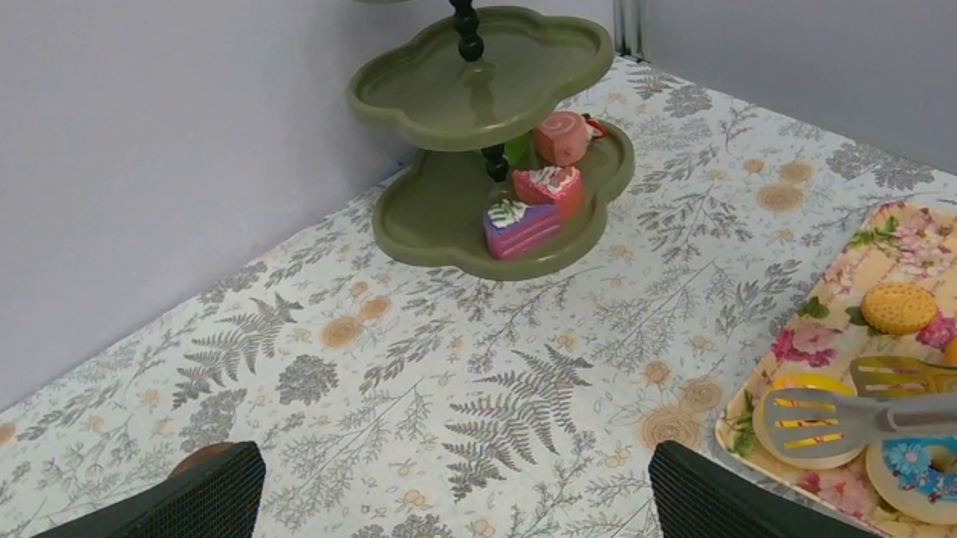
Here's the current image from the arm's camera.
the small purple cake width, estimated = 5 cm
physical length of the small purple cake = 7 cm
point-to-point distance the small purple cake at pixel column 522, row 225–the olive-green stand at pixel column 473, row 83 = 13 cm
